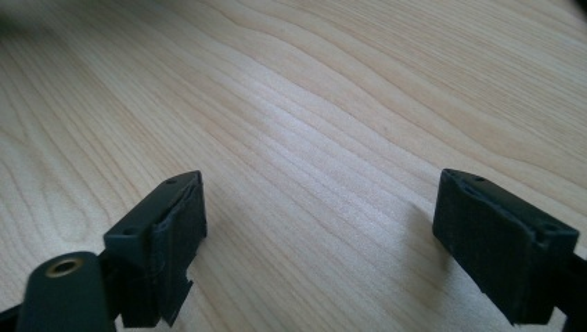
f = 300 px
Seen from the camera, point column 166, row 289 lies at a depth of 0.063 meters.
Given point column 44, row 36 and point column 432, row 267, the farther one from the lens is point column 44, row 36.
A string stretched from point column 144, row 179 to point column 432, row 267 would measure 0.105 meters.
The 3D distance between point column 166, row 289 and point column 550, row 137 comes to 0.148 meters.
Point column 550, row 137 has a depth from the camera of 0.120 meters.
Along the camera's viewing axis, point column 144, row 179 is 0.111 meters out.
